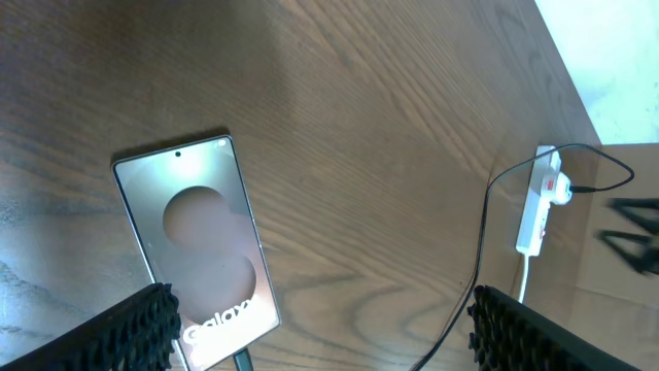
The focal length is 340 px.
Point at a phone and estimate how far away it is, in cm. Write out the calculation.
Pixel: (179, 181)
Edges: (147, 268), (258, 238)
Span in the image = √((258 − 147)² + (268 − 238)²) = 115 px
Physical span ≈ 7.9 cm
Distance = focal length × physical span / span in the image = 340 × 7.9 / 115 = 23.4 cm
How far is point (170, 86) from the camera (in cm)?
21.9
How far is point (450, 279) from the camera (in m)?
0.469
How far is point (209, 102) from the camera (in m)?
0.237
